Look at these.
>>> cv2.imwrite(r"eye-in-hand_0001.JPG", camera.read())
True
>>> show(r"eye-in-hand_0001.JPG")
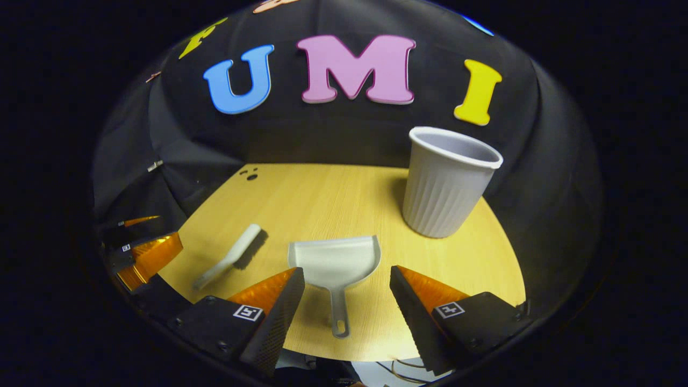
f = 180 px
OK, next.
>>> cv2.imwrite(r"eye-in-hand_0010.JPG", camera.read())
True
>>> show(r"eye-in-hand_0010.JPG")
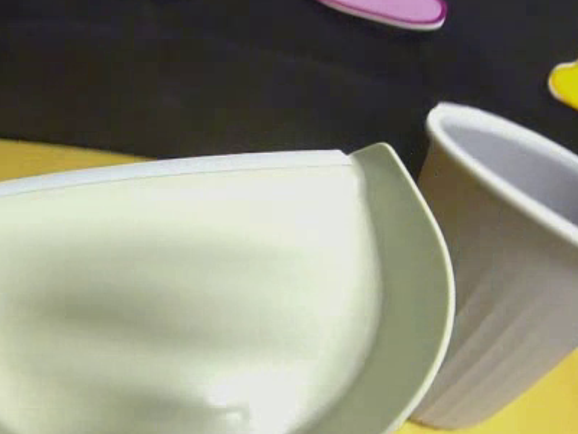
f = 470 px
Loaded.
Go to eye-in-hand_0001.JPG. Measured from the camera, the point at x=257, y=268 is 33.8 cm away.
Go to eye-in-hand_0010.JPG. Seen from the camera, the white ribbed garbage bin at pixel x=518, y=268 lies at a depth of 25.1 cm.
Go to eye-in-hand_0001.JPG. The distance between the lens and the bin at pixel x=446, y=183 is 28.3 cm.
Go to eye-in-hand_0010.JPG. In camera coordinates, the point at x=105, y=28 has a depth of 49.0 cm.
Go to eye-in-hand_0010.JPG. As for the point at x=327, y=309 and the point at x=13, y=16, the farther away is the point at x=13, y=16.
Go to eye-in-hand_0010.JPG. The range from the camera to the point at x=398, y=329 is 14.8 cm.
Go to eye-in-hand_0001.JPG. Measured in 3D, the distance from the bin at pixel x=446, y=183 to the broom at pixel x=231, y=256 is 48.8 cm.
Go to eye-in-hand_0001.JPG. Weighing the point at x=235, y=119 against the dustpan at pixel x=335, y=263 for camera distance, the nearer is the dustpan at pixel x=335, y=263.
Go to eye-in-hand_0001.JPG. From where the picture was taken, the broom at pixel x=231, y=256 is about 30.9 cm away.
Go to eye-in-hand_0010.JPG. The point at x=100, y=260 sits 16.2 cm from the camera.
